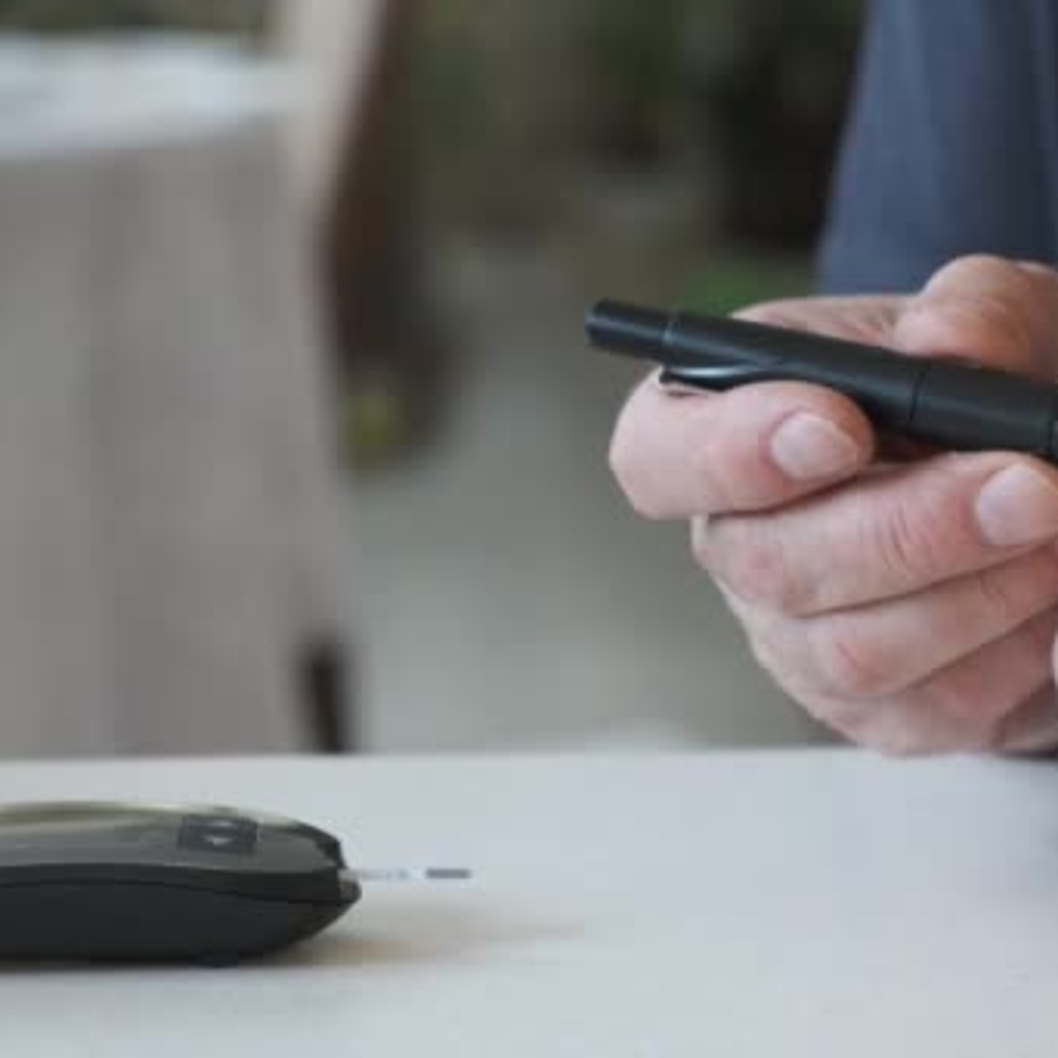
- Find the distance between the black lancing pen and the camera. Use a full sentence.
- Measured from the camera, the black lancing pen is 72.4 centimeters away.
